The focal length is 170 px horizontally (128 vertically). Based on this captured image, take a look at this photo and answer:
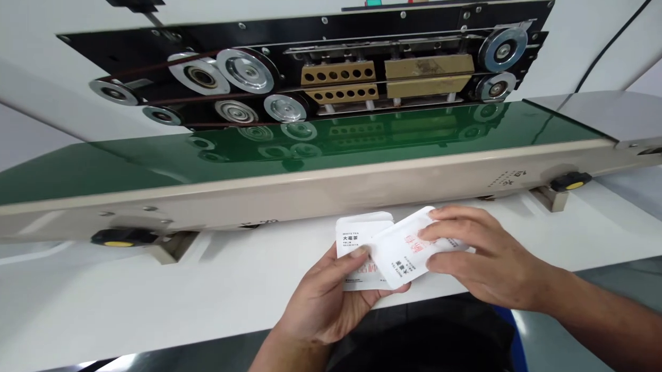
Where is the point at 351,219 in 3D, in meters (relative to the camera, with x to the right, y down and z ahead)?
(0.023, 0.052, 0.202)

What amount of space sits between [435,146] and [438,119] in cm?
8.7

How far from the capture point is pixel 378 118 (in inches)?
10.24

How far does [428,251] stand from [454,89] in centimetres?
27.5

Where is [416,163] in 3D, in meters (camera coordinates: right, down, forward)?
(0.080, -0.030, 0.151)

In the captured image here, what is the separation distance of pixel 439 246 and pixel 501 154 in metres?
0.136

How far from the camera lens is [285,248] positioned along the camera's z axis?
32.8 cm

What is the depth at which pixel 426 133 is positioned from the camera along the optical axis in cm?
25.8

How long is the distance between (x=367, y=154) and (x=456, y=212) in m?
0.270

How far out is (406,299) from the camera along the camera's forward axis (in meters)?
0.169

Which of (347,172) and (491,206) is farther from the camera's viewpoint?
(491,206)

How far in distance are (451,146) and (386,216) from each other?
26.0cm

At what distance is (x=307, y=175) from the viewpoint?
0.194 meters

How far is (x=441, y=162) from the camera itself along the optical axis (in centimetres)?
14.3

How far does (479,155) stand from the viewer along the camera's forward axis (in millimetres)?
130

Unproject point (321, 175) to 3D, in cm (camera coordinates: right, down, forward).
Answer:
(-0.9, -1.4, 18.8)

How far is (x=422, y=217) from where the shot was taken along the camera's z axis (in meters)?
0.153

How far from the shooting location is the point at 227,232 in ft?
1.157

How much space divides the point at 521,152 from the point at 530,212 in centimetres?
16.6
